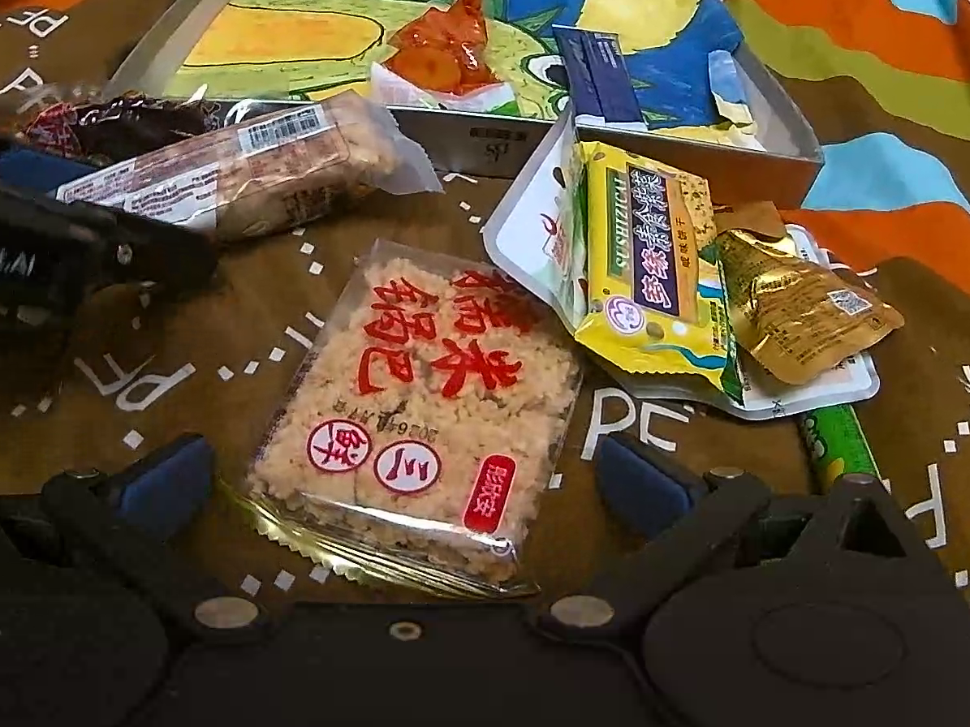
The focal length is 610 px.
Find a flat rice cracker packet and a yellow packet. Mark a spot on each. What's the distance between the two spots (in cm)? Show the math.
Flat rice cracker packet: at (424, 390), depth ≈ 16.2 cm
Yellow packet: at (651, 259), depth ≈ 18.5 cm
Offset across the image ≈ 8.3 cm
Depth offset = 18.5 − 16.2 = 2.3 cm
Total distance = √(offset across the image² + depth offset²) = √(8.3² + 2.3²) = 8.6 cm
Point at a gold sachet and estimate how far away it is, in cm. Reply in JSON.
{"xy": [796, 302], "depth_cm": 17.6}
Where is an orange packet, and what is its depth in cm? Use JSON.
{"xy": [447, 45], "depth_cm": 30.2}
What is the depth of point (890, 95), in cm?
30.8
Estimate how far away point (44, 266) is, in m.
0.120
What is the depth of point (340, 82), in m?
0.318
